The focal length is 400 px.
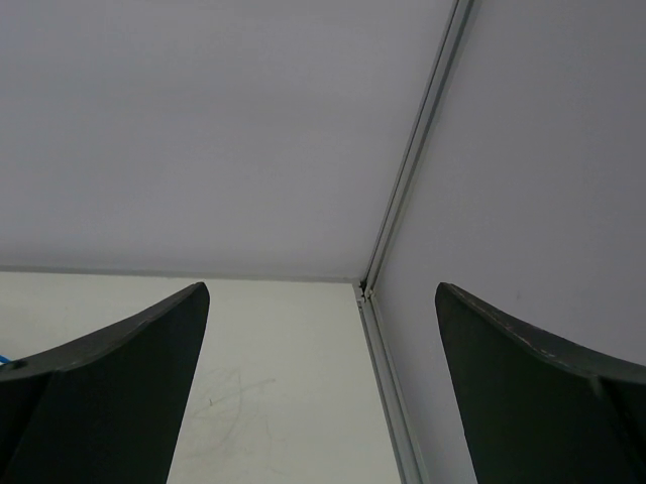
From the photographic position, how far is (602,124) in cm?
37.9

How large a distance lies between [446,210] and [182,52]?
483 mm

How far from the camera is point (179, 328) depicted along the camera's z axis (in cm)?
12.0

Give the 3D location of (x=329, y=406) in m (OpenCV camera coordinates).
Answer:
(0.009, 0.273, 0.672)

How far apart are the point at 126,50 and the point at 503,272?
0.628 metres

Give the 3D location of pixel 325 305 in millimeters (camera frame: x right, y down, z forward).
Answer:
(3, 126, 862)

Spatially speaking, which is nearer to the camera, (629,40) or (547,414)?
(547,414)

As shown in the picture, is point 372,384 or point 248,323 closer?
point 372,384

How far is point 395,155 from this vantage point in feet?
2.511

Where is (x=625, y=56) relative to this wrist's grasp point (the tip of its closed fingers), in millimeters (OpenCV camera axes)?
(278, -193, 209)

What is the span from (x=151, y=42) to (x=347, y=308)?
1.998ft

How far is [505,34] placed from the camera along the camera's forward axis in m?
0.524

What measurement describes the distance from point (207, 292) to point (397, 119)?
0.647 metres

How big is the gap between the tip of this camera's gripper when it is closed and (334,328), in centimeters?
68.1

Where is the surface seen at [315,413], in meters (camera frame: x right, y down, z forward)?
(-0.015, 0.279, 0.658)

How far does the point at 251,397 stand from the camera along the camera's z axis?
66.1 centimetres

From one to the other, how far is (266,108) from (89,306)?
1.650ft

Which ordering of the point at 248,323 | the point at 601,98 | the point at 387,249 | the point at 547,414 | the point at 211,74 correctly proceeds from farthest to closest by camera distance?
the point at 387,249
the point at 248,323
the point at 211,74
the point at 601,98
the point at 547,414

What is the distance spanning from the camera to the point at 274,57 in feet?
2.041

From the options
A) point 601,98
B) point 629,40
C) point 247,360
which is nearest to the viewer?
point 629,40

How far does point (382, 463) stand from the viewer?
613 millimetres

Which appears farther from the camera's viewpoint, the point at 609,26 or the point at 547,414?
the point at 609,26

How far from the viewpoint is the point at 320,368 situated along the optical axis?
2.400ft

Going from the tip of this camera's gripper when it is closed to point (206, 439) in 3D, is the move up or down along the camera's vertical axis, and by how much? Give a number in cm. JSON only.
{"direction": "down", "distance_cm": 27.5}

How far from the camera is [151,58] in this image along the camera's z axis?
1.965 feet

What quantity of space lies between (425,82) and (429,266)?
0.321 metres

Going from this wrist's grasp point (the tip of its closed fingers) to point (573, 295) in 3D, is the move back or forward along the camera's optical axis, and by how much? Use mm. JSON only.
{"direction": "forward", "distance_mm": 252}
